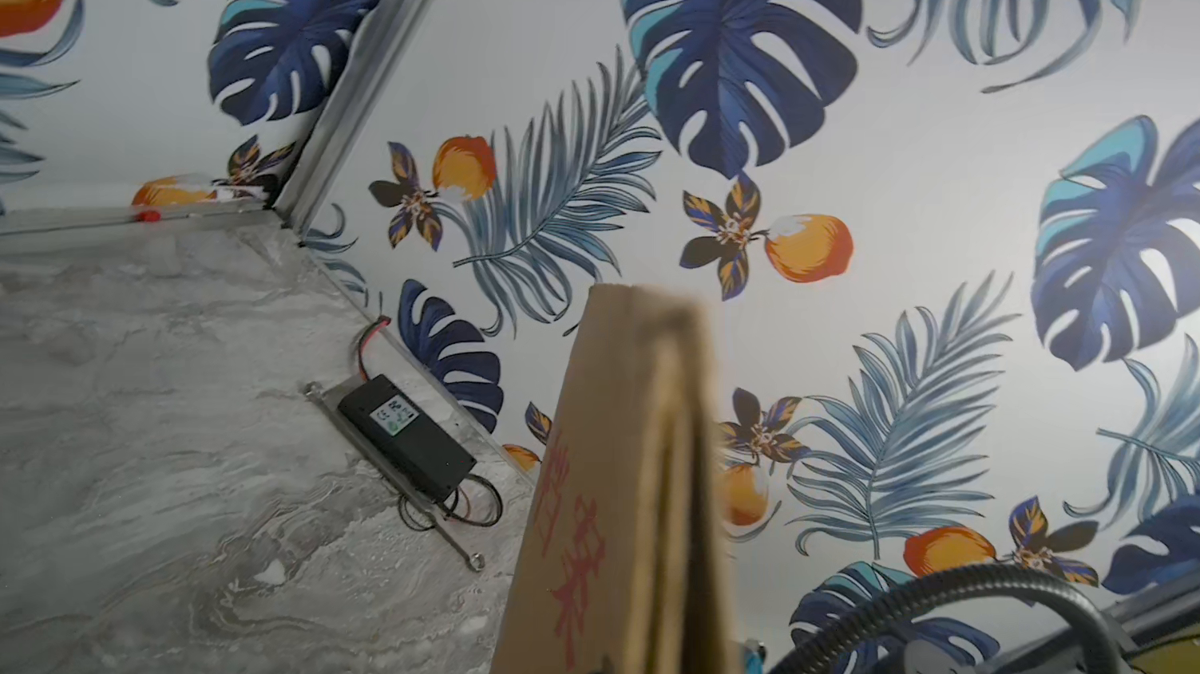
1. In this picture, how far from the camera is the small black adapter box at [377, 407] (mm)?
554 millimetres
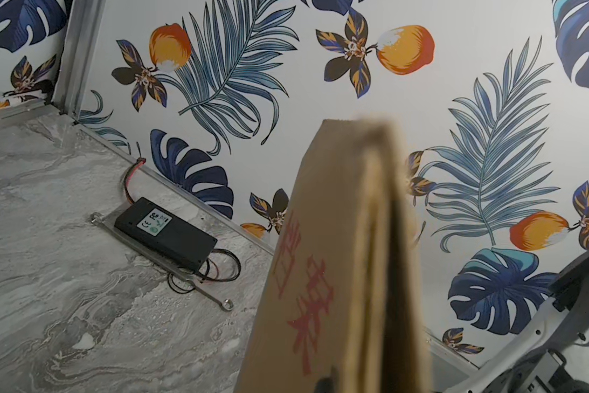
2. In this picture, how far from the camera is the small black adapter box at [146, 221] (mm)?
563 millimetres
